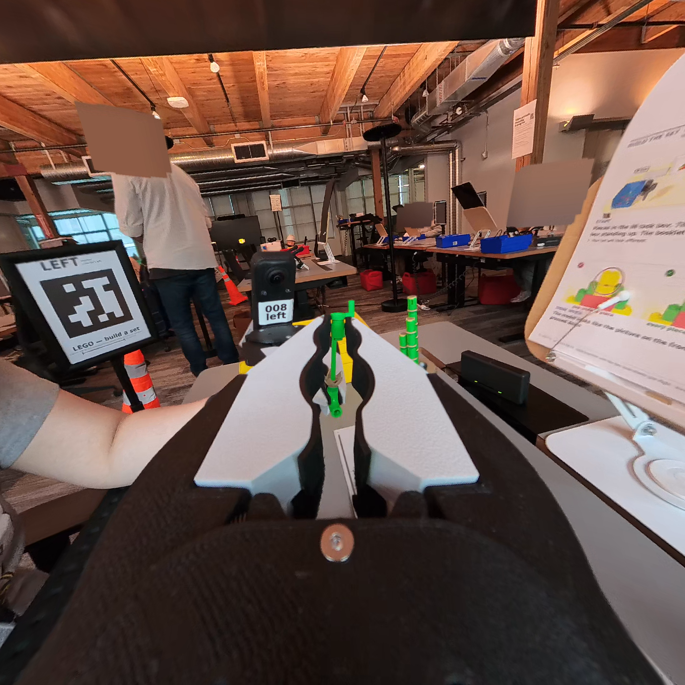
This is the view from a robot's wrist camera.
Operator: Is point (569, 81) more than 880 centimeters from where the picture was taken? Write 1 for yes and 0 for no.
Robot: 0
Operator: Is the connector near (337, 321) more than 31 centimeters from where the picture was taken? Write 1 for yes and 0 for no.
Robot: 0
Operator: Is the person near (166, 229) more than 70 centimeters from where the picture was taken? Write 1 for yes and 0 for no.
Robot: 1
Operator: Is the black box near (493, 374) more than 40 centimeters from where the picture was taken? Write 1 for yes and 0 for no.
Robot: 1
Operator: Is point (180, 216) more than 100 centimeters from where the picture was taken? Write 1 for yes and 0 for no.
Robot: 1
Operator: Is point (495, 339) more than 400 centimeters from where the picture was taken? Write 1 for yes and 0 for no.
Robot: 0
